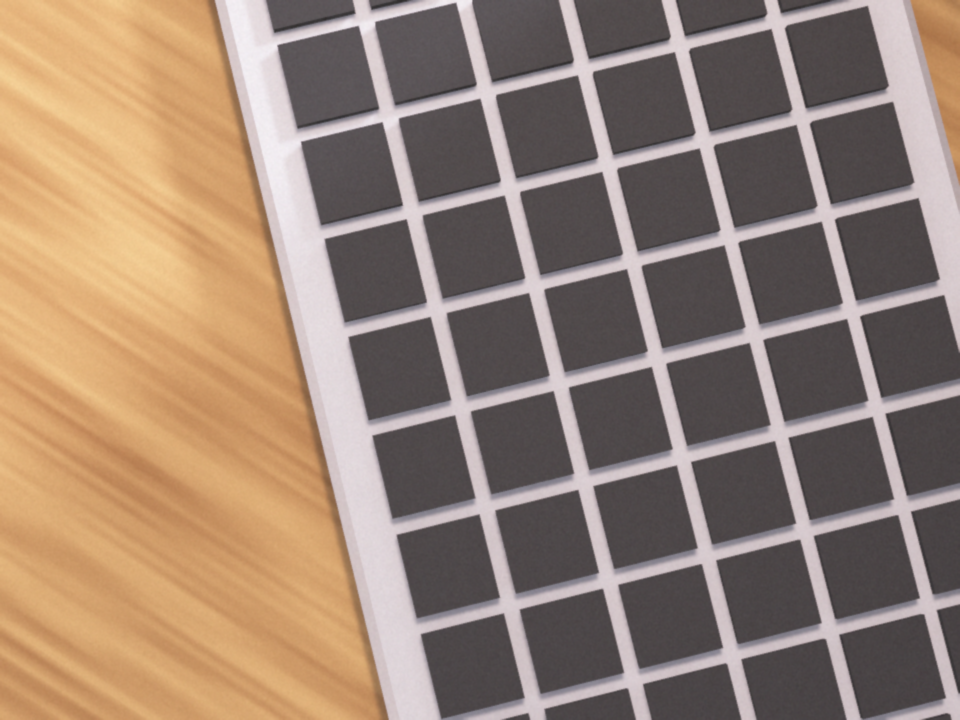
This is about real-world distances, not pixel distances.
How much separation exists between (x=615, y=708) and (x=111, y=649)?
0.320ft

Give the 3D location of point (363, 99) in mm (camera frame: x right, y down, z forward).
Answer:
(-22, -49, 412)

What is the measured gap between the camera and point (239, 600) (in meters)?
0.421

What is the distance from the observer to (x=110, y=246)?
42.6cm

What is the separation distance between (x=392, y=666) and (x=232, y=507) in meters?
0.045

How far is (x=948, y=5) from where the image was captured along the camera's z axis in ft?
1.424

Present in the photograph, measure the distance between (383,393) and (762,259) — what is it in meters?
0.076

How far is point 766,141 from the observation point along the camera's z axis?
1.357 ft

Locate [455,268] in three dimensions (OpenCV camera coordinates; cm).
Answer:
(-0.5, -1.7, 41.0)

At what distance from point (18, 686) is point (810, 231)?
0.174 m

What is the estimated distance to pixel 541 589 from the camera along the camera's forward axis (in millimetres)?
409

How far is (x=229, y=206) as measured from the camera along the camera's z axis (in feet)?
1.402

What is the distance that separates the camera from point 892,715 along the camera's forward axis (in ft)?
1.341

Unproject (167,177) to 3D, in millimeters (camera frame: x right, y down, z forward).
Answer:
(-61, -36, 428)

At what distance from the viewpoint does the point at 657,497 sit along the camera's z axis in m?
0.408

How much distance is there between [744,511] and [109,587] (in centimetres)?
12.2

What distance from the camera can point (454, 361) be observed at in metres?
0.412

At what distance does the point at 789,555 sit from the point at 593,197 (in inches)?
3.01
